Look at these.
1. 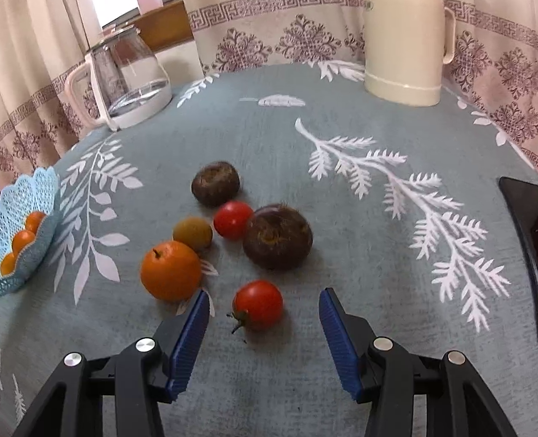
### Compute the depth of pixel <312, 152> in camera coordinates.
245mm.

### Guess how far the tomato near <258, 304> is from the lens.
130mm.

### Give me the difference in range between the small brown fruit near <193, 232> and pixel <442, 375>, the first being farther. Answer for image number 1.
120mm.

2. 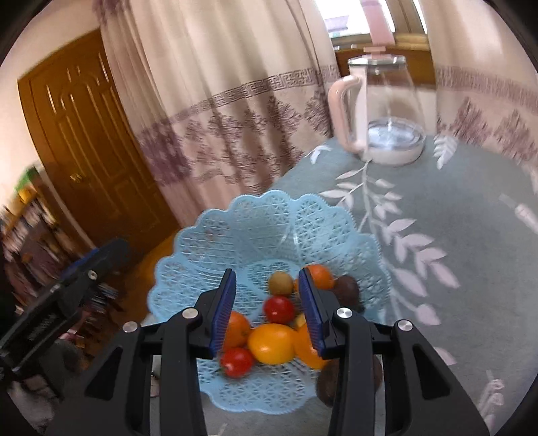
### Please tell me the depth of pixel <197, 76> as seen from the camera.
726mm.

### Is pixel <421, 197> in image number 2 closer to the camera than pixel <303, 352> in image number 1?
No.

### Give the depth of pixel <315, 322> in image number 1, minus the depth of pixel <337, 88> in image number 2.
-113mm.

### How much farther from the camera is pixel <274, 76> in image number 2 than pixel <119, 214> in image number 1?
272mm.

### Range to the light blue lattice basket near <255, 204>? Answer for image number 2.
246mm.

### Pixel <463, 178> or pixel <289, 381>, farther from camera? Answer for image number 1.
Pixel <463, 178>.

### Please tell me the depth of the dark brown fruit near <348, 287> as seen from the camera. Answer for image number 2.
145mm.

